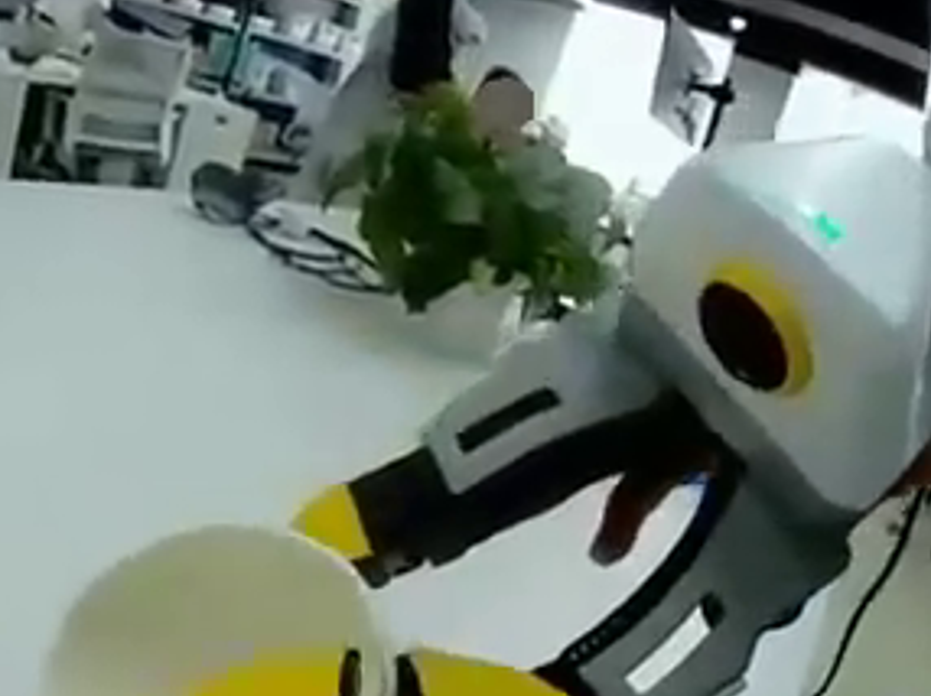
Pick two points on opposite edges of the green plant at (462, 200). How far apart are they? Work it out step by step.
Physical span ~ 30.5 cm
Opposite edges: (362, 200), (607, 200)
Span in the image = 607 - 362 = 245 px
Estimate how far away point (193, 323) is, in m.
0.730
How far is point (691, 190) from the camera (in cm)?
11.5
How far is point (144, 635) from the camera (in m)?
0.136
